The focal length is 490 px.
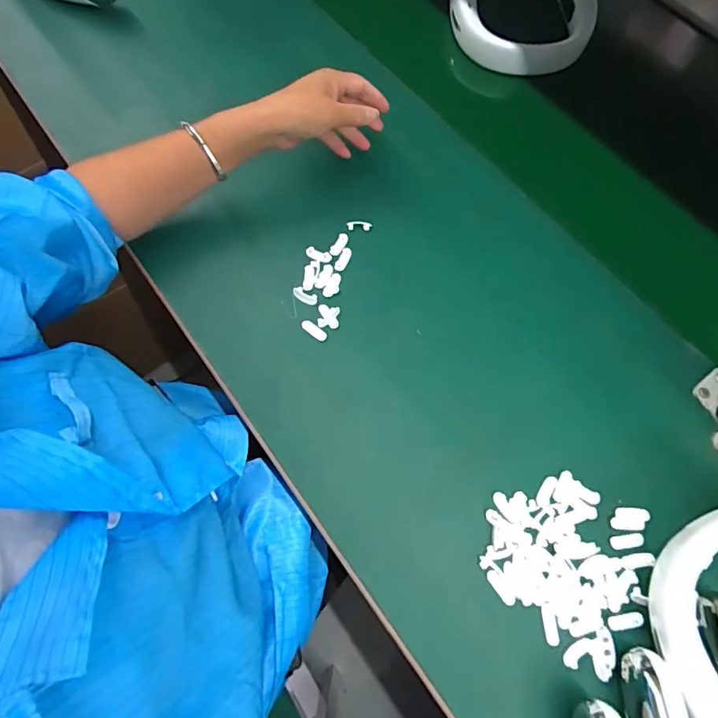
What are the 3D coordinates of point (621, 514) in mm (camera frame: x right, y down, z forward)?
(227, 130, 445)

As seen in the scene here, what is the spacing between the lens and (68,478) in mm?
242

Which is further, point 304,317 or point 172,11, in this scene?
point 172,11

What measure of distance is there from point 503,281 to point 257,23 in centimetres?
50.0

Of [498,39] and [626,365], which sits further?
[498,39]

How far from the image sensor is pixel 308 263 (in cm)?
50.8

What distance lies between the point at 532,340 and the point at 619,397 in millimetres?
95

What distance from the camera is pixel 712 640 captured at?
1.367 feet

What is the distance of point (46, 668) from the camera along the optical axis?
201mm

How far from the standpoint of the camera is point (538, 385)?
0.49 m

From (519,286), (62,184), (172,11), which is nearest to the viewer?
(62,184)

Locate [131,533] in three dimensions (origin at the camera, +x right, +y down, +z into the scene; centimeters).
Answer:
(-12.9, 9.7, 29.6)

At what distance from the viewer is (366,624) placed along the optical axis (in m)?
1.15

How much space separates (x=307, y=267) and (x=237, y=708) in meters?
0.36

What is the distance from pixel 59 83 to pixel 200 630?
73.2 cm

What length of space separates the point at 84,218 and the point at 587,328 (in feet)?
1.58

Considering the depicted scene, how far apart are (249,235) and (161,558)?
33.4cm

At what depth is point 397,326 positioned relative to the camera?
19.73 inches

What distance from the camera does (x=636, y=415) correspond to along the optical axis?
1.551ft

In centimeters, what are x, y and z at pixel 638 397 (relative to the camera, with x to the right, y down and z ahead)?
(26.8, 3.4, 47.8)

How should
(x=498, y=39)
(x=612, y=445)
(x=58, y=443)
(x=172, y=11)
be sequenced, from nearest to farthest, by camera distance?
(x=58, y=443) → (x=612, y=445) → (x=498, y=39) → (x=172, y=11)

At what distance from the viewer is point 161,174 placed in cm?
44.8

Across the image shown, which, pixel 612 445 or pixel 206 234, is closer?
pixel 612 445
